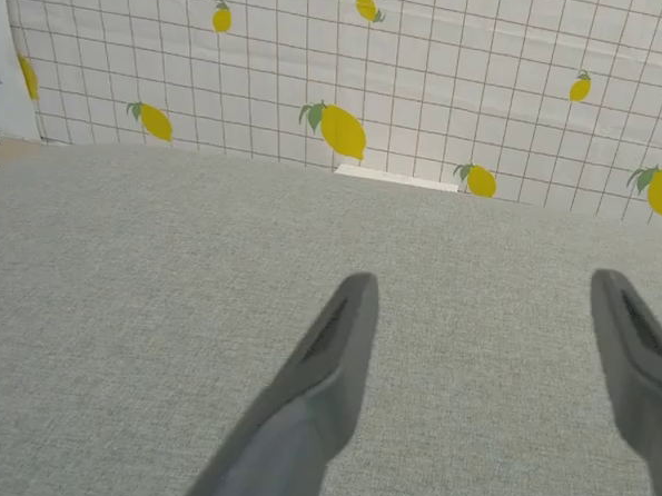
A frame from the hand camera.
Could you work out the distance between the lemon-print wall near (424, 36) and pixel (160, 78)?
(a) 47 millimetres
(b) 475 millimetres
(c) 101 millimetres
(d) 219 millimetres
(b)
What's the 3D distance pixel (448, 474) to pixel (77, 42)?
(a) 2015 millimetres
(b) 1059 millimetres
(b)
Farther one, pixel (448, 474) or the lemon-print wall near (424, 36)?
(a) the lemon-print wall near (424, 36)
(b) pixel (448, 474)
(a)
